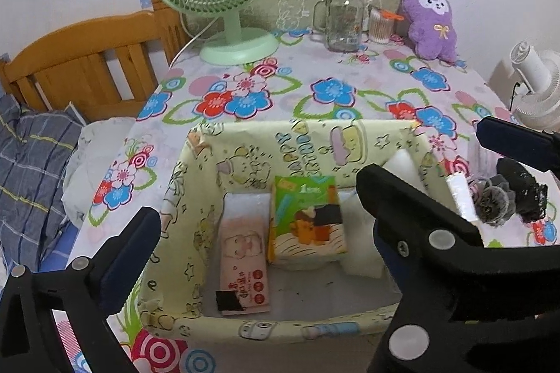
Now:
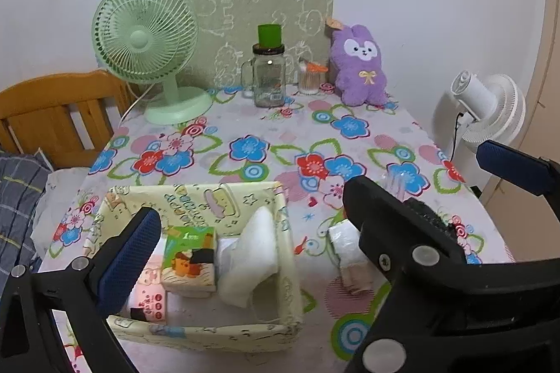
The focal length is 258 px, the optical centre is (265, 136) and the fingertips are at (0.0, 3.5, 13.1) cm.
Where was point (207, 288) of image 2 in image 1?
[336, 256]
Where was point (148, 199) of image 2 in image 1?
[248, 141]
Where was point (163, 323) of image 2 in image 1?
[265, 311]
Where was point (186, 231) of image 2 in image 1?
[302, 183]
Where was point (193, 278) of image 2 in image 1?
[322, 245]
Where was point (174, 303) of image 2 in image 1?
[277, 280]
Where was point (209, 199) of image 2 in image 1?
[336, 139]
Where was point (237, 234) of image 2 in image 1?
[352, 185]
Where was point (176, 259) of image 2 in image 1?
[297, 221]
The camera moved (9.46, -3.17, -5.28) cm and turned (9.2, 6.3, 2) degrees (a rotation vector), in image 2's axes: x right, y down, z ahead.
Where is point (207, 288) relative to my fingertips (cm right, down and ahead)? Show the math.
In image 1: (336, 256)
Lens distortion: too large to triangulate
Estimated depth ≈ 21.1 cm
Right of the camera ≈ -5.5 cm
Down from the camera ≈ 14.5 cm
From the fingertips = (right, down, depth) − fingertips = (-5.5, 14.5, 21.1) − (0.0, 3.5, 13.1) = (-5.5, 11.0, 8.0) cm
Between the fingers? no
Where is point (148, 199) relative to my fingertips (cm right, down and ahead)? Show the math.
In image 1: (248, 141)
Lens distortion: too large to triangulate
Estimated depth ≈ 25.8 cm
Right of the camera ≈ -13.0 cm
Down from the camera ≈ 7.0 cm
From the fingertips = (right, down, depth) − fingertips = (-13.0, 7.0, 25.8) − (0.0, 3.5, 13.1) = (-13.0, 3.5, 12.7) cm
Between the fingers? no
